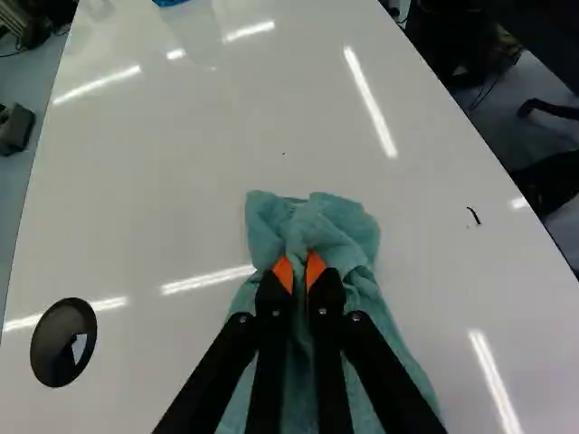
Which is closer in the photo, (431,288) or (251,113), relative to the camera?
(431,288)

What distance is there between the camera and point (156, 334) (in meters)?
0.211

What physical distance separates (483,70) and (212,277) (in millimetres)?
1763

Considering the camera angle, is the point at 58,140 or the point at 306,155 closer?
the point at 306,155

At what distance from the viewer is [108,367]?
20.6 cm

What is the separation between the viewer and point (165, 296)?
223 mm

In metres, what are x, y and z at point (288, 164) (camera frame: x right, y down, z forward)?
(-0.012, -0.074, 0.258)

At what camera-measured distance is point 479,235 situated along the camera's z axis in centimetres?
20.5

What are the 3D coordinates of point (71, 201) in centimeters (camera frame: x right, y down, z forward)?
(-30.1, -3.3, 28.0)

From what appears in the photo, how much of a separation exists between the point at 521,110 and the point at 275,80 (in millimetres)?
1491

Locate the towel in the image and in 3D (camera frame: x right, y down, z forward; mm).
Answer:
(345, 228), at (43, 2, 197)

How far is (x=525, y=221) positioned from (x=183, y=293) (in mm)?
347

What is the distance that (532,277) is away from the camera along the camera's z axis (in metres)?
0.187

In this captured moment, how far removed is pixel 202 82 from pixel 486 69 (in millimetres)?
1630

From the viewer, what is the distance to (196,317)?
0.211m

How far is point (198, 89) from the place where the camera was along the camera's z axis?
31.9cm

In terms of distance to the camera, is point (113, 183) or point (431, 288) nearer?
point (431, 288)

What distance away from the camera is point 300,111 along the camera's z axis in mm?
283
